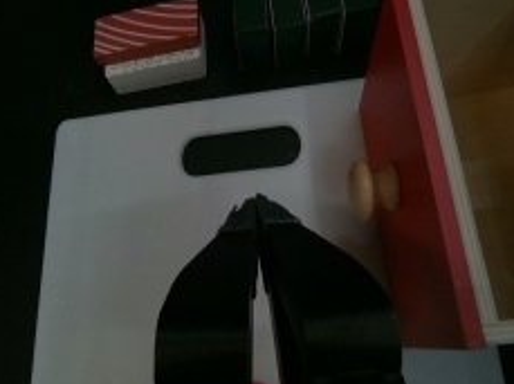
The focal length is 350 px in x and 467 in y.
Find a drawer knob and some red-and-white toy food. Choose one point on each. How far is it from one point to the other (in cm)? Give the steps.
Drawer knob: at (371, 183), depth ≈ 18.3 cm
Red-and-white toy food: at (153, 46), depth ≈ 25.8 cm
Offset in the image plane ≈ 15.1 cm
Depth offset = 25.8 − 18.3 = 7.5 cm
Total distance = √(offset in the image plane² + depth offset²) = √(15.1² + 7.5²) = 16.9 cm
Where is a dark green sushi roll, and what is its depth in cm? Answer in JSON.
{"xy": [306, 5], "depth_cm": 24.3}
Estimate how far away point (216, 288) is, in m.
0.083
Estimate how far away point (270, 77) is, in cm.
27.2
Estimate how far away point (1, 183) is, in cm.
27.9
